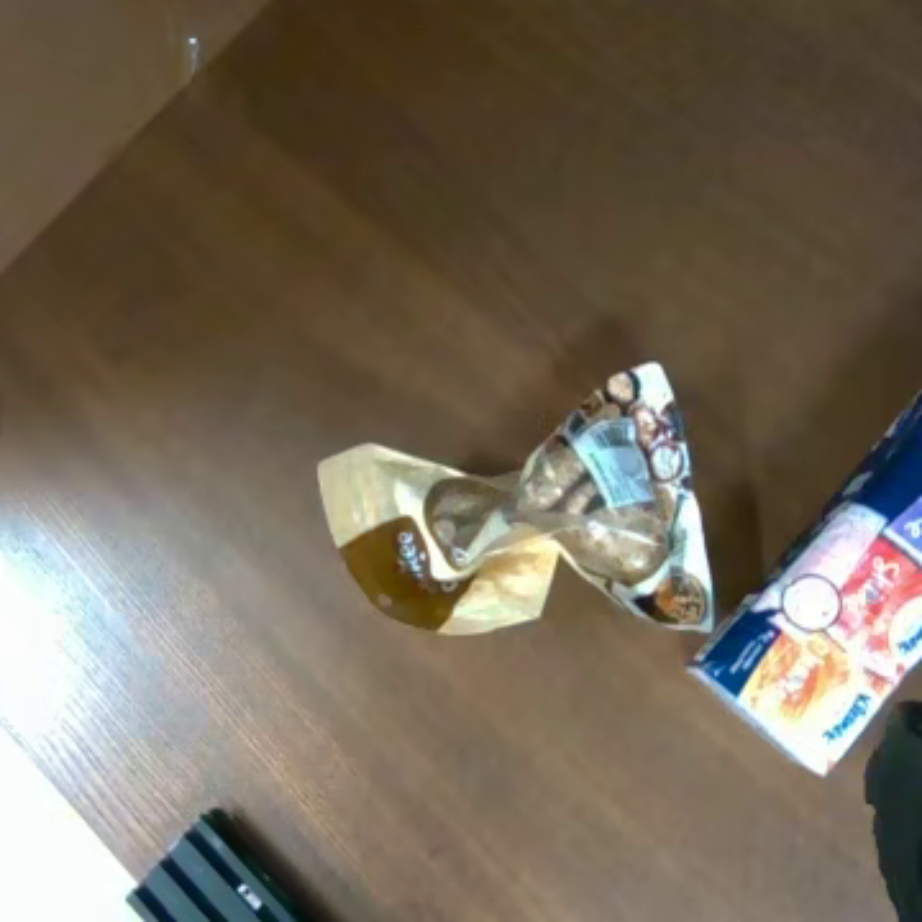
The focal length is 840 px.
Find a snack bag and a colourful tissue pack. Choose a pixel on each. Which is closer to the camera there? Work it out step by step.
Snack bag: pixel (457, 539), depth ≈ 43.8 cm
Colourful tissue pack: pixel (825, 638), depth ≈ 39.3 cm
Compare the depths: 39.3 < 43.8
Answer: colourful tissue pack
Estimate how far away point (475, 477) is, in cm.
46.3
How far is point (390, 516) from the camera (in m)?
0.440
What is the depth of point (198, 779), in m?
0.477
